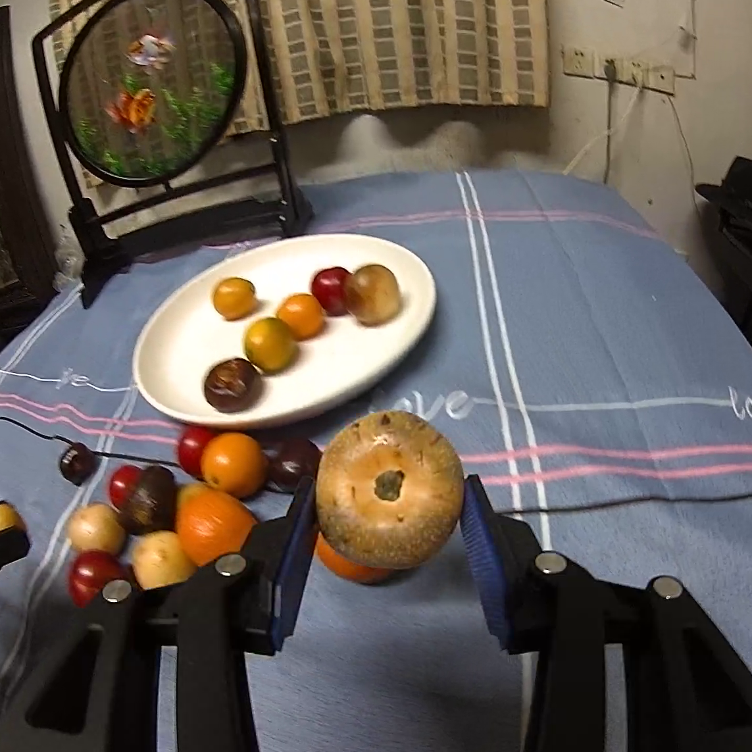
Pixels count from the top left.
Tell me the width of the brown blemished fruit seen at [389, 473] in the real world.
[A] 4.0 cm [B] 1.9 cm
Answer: [A] 4.0 cm
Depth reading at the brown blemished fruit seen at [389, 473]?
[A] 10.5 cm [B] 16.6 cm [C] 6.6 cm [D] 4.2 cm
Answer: [A] 10.5 cm
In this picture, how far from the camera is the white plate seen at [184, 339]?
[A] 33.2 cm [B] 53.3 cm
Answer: [A] 33.2 cm
